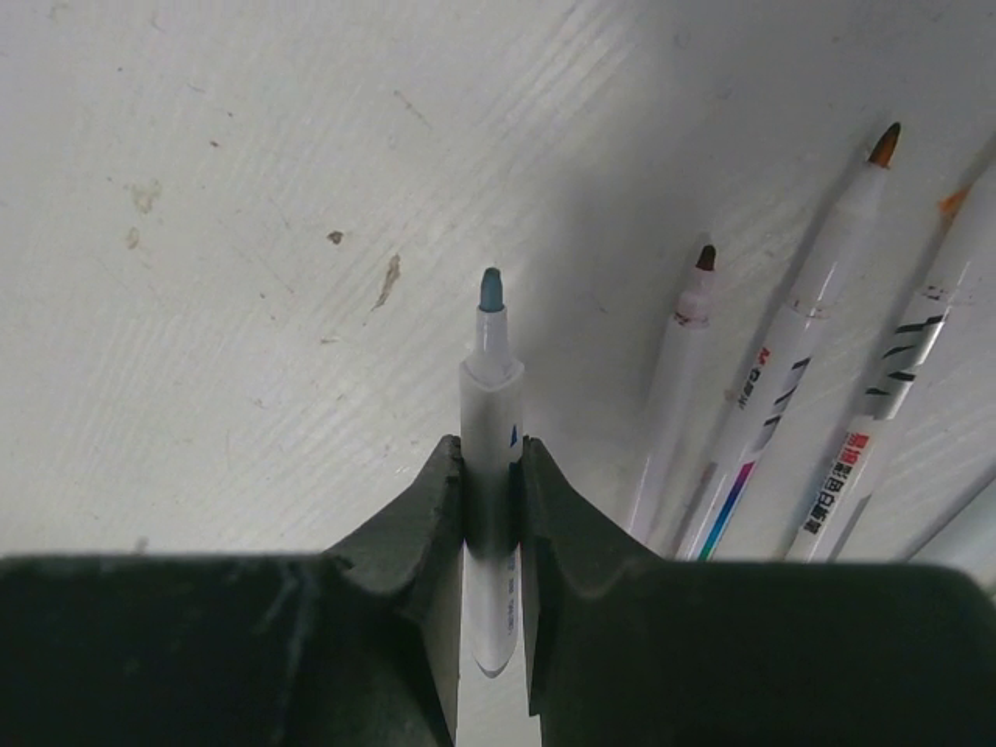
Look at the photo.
the bare pen located at (x=494, y=366) distance (gripper tips) = 3.1 cm
